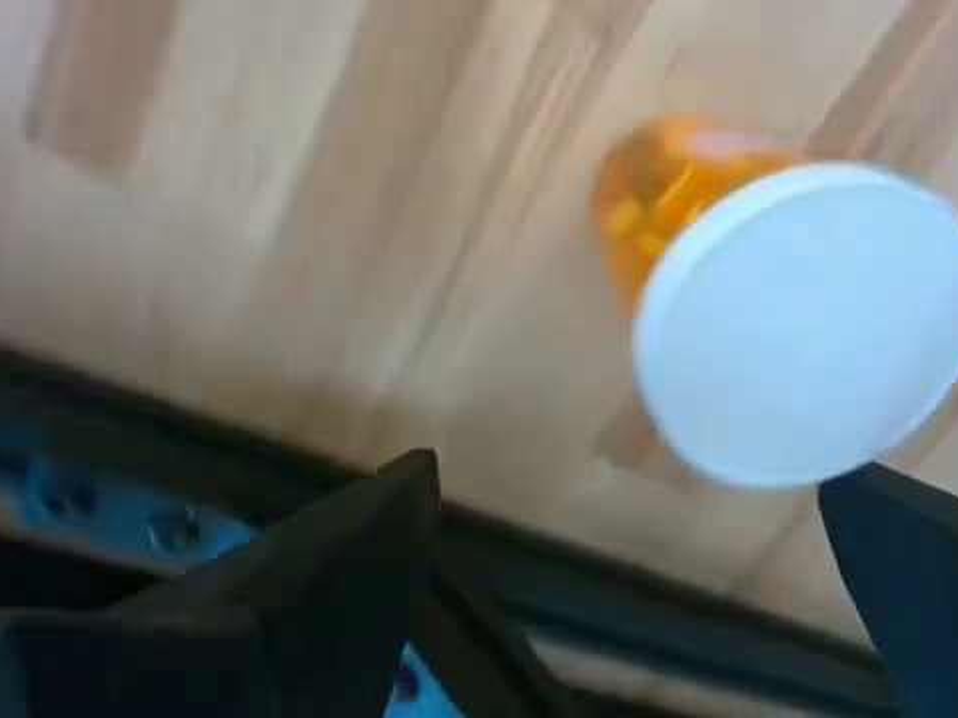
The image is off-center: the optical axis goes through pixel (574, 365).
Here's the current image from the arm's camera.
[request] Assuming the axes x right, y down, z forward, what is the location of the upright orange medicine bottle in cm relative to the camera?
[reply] (1.5, -3.2, 11.3)
